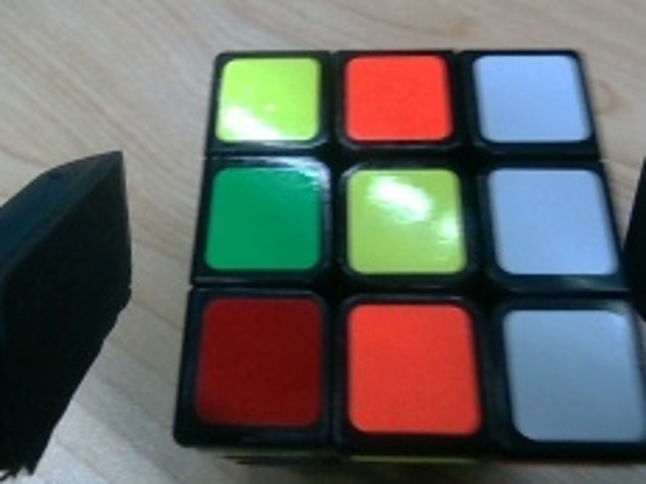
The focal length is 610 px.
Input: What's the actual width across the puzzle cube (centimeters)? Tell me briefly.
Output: Somewhere near 5.3 cm.
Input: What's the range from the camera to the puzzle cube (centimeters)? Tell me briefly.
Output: Roughly 7.4 cm from the viewpoint.
